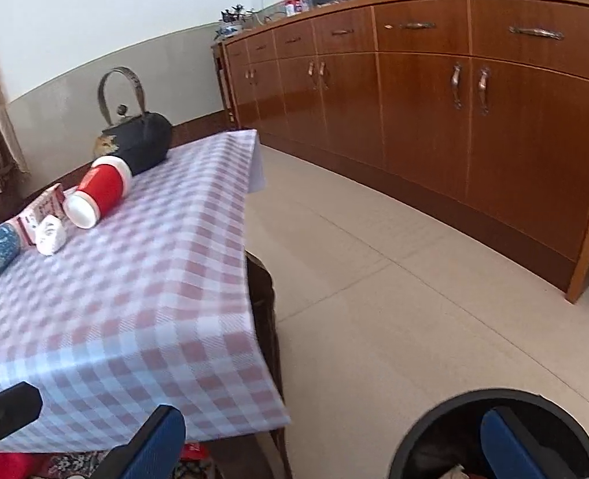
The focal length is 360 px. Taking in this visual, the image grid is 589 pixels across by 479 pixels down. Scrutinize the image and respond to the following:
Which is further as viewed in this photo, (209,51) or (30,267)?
(209,51)

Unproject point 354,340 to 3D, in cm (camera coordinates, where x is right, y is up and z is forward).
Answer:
(13.3, -22.2, 75.2)

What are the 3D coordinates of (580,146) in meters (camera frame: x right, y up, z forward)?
(0.612, 0.244, 0.581)

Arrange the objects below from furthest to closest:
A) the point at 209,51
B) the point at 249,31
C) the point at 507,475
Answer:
the point at 209,51, the point at 249,31, the point at 507,475

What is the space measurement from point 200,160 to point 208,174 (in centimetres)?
8.2

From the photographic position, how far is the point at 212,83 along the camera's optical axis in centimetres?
273.4

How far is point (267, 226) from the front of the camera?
1.283 m

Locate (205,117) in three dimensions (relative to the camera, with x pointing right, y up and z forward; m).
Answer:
(-0.762, 1.050, 2.833)

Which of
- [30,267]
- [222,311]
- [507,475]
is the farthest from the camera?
[30,267]

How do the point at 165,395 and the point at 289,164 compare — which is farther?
the point at 289,164

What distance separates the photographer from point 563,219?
0.687 metres

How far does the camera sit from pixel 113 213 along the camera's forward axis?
1.369 ft

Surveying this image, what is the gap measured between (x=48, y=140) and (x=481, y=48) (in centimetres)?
286.9

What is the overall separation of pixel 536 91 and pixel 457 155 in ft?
1.101

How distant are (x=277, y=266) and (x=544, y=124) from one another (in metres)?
0.827

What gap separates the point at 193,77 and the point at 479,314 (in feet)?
9.013

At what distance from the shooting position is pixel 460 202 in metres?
1.004

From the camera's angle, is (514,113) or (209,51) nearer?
(514,113)

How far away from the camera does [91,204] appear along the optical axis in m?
0.378

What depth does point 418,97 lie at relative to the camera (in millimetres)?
989

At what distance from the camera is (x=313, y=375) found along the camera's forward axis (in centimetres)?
69.1

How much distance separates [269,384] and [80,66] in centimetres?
295.9

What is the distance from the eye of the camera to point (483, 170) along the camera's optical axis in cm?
87.4
